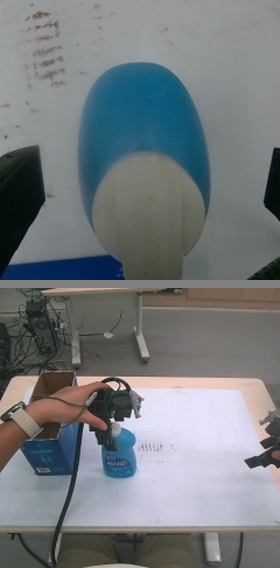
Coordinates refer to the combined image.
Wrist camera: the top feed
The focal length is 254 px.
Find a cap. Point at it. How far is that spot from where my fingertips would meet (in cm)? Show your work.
Where the fingertips would meet: at (150, 157), depth ~ 11.4 cm
Cap: at (148, 212), depth ~ 6.4 cm
Forward = object depth - fingertip depth = 6.4 - 11.4 = -5.0 cm
Right of the fingertips ~ -0.4 cm
Down from the fingertips ~ 1.1 cm
Straight-line distance = sqrt(forward**2 + right**2 + down**2) = sqrt((-5.0)**2 + (-0.4)**2 + 1.1**2) = 5.1 cm
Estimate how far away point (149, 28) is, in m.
0.239
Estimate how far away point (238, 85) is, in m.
0.246
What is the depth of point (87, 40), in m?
0.240
